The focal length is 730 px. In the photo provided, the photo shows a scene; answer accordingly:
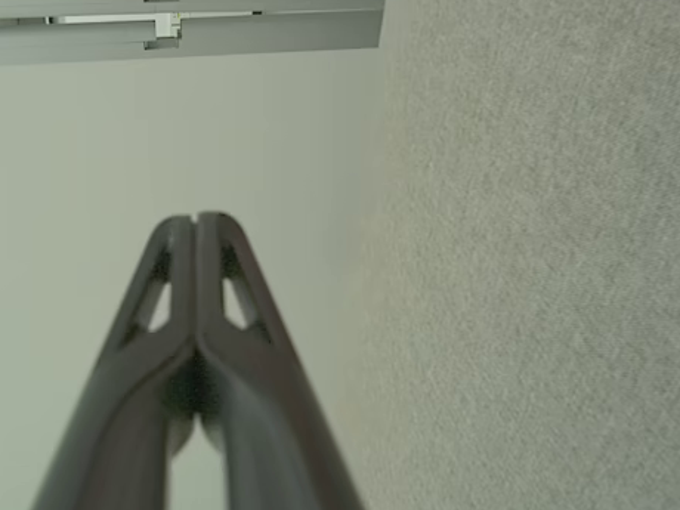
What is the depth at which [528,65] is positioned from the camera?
25.5 cm

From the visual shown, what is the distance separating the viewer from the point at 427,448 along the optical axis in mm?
372

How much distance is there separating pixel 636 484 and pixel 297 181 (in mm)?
649

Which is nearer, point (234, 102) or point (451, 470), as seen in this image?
point (451, 470)

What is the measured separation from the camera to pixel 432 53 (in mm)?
334

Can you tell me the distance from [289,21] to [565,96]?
53.7cm

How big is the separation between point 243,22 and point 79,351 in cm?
48.2

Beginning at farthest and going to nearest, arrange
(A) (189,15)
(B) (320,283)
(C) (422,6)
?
(B) (320,283) → (A) (189,15) → (C) (422,6)

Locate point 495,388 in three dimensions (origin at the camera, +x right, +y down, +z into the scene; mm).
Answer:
(56, 48, 298)

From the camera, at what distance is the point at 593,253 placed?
232 mm

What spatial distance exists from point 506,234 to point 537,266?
0.069ft

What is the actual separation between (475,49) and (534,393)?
12.6 cm

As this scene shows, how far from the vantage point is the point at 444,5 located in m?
0.317

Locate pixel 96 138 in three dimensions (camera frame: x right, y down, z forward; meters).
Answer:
(-0.256, -0.124, 0.741)

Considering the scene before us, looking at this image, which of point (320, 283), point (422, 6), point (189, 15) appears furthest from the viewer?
point (320, 283)

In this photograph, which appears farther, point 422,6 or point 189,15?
point 189,15

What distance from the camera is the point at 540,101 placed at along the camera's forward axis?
25.1 centimetres

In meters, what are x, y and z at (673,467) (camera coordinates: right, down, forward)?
(0.082, 0.053, 0.212)

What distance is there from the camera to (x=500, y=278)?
0.287m

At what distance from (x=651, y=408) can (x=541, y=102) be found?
0.312ft

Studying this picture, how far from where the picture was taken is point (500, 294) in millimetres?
288

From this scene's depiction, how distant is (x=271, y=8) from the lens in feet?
2.340

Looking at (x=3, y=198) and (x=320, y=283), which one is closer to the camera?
(x=3, y=198)
